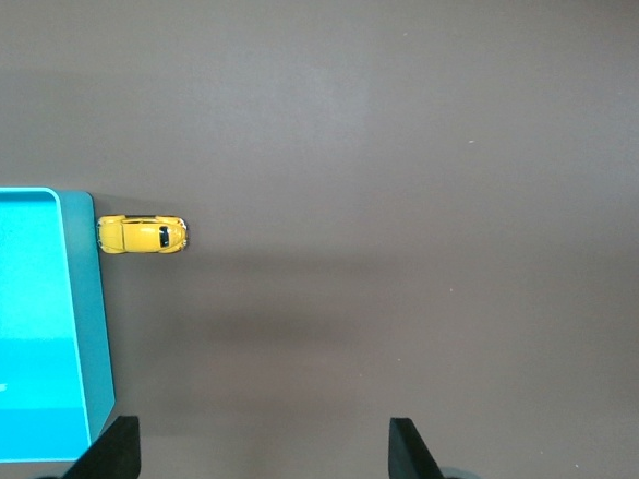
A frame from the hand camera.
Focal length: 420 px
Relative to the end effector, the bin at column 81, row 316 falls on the left.
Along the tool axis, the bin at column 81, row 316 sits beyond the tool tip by 318 mm.
